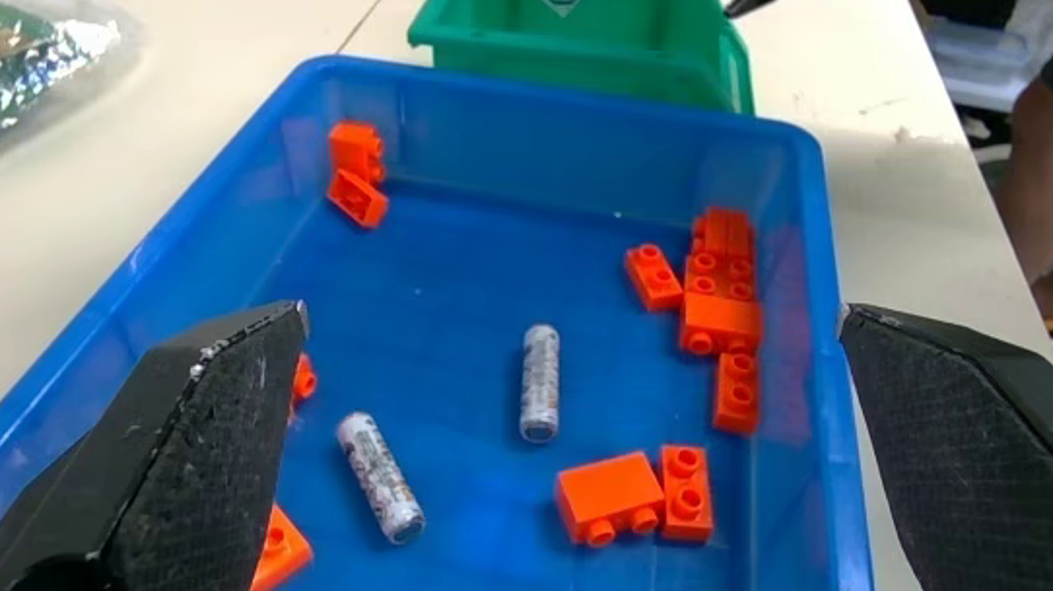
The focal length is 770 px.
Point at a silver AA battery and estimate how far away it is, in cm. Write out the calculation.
Position in the image: (387, 490)
Edges: (350, 417), (411, 539)
Size in the image = sqrt((411 - 350)^2 + (539 - 417)^2) = 136 px
True size ≈ 4.6 cm
Distance from the camera = focal length * true size / size in the image = 770 * 4.6 / 136 = 26.0 cm
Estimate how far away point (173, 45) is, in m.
0.525
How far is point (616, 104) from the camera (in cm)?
34.5
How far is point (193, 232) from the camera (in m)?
0.285
